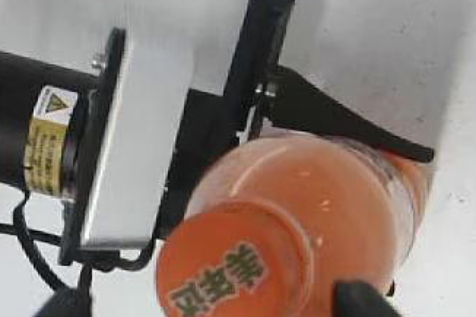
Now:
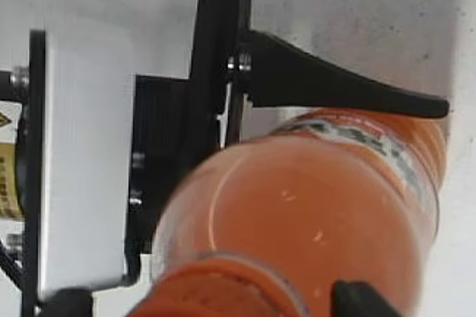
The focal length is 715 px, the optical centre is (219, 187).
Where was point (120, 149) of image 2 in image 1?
[169, 132]
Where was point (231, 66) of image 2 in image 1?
[258, 91]
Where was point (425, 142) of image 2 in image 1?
[410, 181]
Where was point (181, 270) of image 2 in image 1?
[224, 202]
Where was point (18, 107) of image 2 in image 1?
[74, 95]
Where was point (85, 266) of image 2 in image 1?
[122, 225]
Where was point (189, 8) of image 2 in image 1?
[222, 45]
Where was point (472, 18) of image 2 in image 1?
[463, 92]
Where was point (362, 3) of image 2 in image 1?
[372, 65]
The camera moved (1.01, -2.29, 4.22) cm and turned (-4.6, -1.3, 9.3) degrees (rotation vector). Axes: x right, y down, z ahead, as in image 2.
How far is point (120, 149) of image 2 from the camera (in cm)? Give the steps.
In image 1: (169, 132)
Lens distortion: small
With the camera's turn undone = (169, 132) rotated by (4.6, 1.3, -9.3) degrees = (172, 82)
Parallax in y = 82 - 149 = -67 px
Pixels from centre = 82 - 187 = -105 px
Depth = (focal length × move down - pixels from centre × move ahead) / parallax = (715 × (-2.29) - (-105) × 4.22) / (-67) = (-1637.35 - (-443.1)) / (-67) = -1194.25 / (-67) = 17.8 cm
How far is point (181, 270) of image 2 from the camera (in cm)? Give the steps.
In image 1: (224, 202)
Lens distortion: small
With the camera's turn undone = (224, 202) rotated by (4.6, 1.3, -9.3) degrees = (238, 142)
Parallax in y = 142 - 270 = -128 px
Pixels from centre = 142 - 187 = -45 px
Depth = (focal length × move down - pixels from centre × move ahead) / parallax = (715 × (-2.29) - (-45) × 4.22) / (-128) = (-1637.35 - (-189.9)) / (-128) = -1447.45 / (-128) = 11.3 cm
